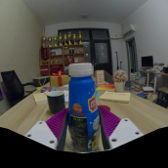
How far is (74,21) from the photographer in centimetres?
307.8

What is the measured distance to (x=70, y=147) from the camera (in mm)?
180

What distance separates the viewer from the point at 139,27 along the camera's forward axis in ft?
6.731

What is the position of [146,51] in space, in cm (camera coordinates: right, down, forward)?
(211.3, -104.1, 214.4)

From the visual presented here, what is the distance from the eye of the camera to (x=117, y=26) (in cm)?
329.4

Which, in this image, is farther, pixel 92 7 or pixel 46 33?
pixel 46 33

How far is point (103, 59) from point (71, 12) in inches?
95.91

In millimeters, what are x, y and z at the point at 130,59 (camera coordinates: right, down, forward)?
(2258, -1156, 3570)

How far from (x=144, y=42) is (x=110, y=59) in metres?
1.812

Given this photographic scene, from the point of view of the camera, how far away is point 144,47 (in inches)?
86.40

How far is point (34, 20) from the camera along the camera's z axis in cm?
194.8

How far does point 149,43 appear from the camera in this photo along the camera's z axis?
1.815 meters

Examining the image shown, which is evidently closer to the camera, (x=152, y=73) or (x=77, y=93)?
(x=77, y=93)

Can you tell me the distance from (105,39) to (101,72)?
10.665 feet

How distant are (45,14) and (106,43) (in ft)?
9.675

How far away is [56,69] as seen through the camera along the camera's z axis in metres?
3.031

